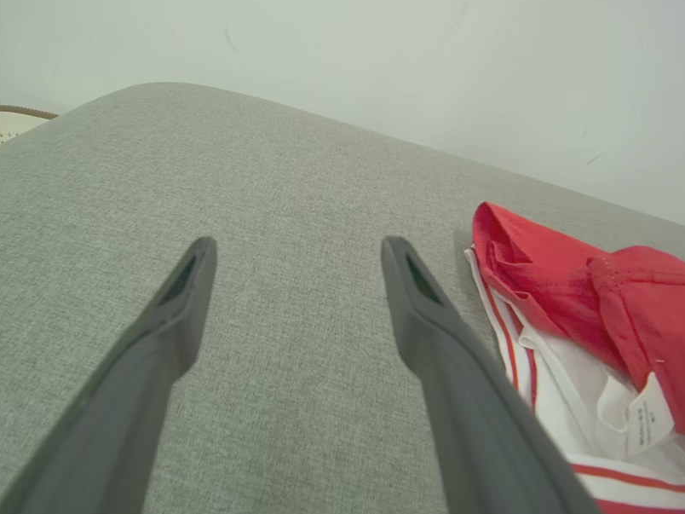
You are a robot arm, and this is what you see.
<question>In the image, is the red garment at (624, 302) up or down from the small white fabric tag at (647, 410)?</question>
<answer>Up</answer>
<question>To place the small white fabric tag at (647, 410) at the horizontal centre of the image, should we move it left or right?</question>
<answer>Left</answer>
